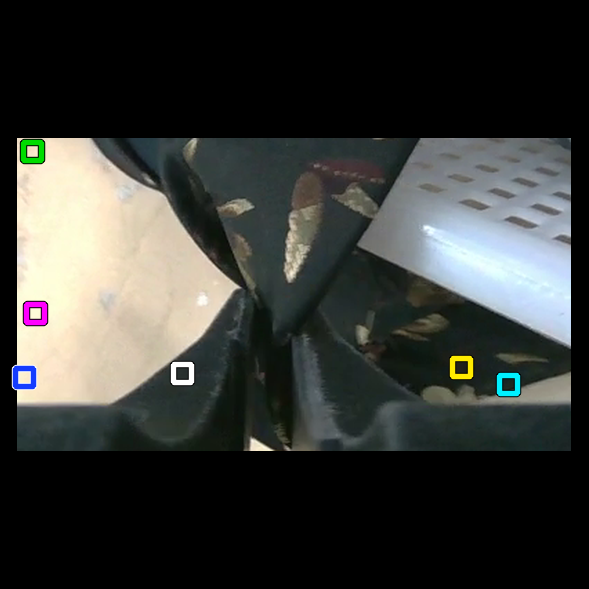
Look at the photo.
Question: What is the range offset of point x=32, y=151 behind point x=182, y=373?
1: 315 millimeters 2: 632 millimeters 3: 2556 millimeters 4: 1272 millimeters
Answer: 1

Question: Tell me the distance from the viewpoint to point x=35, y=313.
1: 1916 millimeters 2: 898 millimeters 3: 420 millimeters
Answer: 3

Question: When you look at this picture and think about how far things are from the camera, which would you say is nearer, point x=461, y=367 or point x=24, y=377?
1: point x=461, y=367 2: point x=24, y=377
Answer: 1

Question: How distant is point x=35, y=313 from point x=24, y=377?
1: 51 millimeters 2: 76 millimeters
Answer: 1

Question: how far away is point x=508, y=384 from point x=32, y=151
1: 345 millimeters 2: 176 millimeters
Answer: 1

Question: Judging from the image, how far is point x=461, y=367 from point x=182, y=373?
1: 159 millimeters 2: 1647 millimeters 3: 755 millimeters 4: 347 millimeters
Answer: 1

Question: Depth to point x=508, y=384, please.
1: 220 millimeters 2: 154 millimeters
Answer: 1

